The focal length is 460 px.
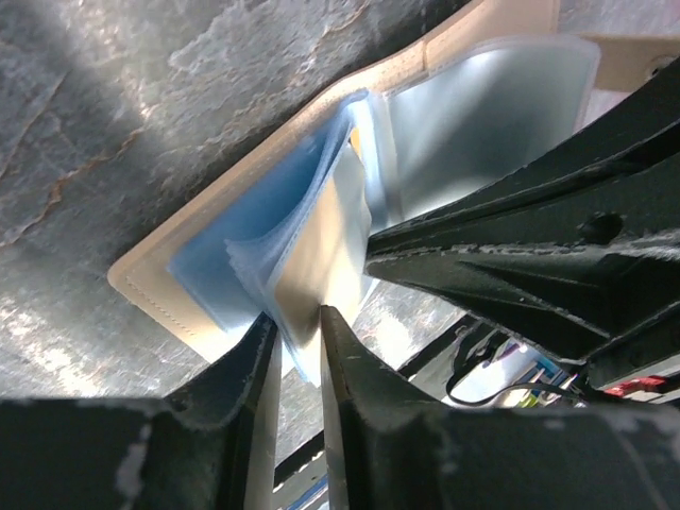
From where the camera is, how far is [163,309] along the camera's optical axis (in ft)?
0.424

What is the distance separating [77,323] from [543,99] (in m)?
0.143

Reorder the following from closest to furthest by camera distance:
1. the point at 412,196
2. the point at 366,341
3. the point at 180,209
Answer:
the point at 180,209, the point at 412,196, the point at 366,341

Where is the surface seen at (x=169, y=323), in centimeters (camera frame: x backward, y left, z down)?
(-13.5, 5.1, 2.1)

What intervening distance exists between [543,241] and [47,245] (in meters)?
0.120

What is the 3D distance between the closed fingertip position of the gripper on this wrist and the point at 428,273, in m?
0.046

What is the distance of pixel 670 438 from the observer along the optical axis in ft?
0.109

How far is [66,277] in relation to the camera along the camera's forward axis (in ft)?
0.335

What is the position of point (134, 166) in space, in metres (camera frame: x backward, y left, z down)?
(-0.097, 0.045, -0.019)

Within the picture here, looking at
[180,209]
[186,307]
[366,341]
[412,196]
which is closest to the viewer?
[180,209]

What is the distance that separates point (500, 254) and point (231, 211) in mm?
80

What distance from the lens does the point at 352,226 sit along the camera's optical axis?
148 millimetres

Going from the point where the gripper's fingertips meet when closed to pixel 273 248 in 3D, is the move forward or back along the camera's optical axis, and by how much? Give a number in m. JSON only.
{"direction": "back", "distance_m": 0.024}

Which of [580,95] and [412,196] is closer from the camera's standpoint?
[580,95]

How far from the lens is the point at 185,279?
0.416 ft

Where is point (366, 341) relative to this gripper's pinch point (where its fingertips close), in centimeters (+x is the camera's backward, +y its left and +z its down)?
(-9.9, -2.6, 2.7)

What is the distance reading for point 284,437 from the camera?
252mm

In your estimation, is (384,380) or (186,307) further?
(186,307)

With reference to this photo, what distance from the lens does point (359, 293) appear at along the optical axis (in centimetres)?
17.4

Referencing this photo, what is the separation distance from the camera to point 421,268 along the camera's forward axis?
158 millimetres

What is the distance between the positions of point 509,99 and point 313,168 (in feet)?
0.202

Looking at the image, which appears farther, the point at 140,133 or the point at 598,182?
the point at 598,182

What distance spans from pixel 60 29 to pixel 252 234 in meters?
0.069

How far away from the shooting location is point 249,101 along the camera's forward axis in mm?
108

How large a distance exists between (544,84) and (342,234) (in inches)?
2.83

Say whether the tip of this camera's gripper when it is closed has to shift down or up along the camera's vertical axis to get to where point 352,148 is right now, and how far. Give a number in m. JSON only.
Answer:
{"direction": "up", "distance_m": 0.050}

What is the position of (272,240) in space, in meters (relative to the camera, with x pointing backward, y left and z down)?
(-0.126, 0.019, -0.004)
